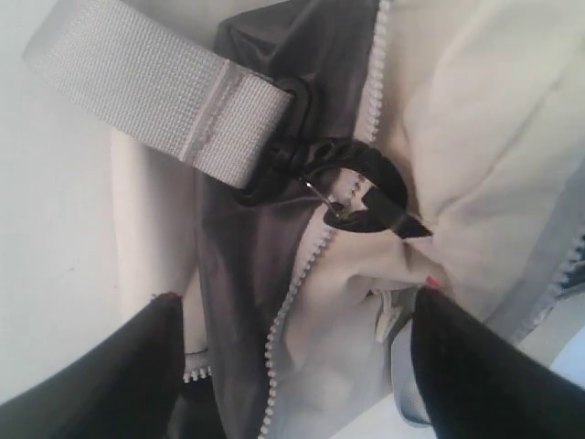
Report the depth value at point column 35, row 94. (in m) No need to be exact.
0.16 m

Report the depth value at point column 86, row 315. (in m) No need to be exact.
0.18 m

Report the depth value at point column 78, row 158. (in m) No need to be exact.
0.17 m

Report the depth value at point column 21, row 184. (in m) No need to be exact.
0.16 m

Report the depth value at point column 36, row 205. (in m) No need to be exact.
0.17 m

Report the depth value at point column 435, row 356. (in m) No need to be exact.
0.11 m

